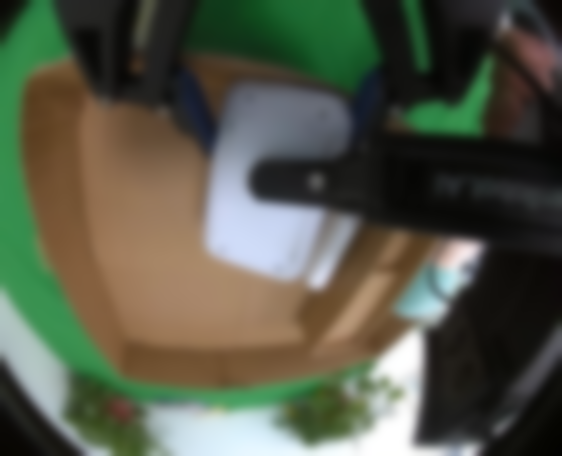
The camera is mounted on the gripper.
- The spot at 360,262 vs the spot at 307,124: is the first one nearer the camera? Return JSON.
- {"answer": false}
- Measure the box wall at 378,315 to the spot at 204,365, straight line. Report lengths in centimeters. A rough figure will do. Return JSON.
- {"answer_cm": 28}
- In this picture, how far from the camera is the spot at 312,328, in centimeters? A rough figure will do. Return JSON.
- {"answer_cm": 26}
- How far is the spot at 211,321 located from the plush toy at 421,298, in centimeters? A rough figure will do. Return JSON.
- {"answer_cm": 28}
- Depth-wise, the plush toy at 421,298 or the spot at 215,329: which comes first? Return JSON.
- {"answer": "plush toy at 421,298"}
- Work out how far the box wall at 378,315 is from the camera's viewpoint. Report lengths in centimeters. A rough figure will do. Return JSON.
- {"answer_cm": 24}
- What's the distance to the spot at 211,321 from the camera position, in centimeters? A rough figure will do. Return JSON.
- {"answer_cm": 26}
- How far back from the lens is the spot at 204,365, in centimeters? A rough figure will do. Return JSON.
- {"answer_cm": 27}
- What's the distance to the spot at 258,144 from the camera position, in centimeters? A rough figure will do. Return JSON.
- {"answer_cm": 11}
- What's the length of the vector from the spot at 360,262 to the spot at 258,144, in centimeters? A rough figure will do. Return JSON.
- {"answer_cm": 15}
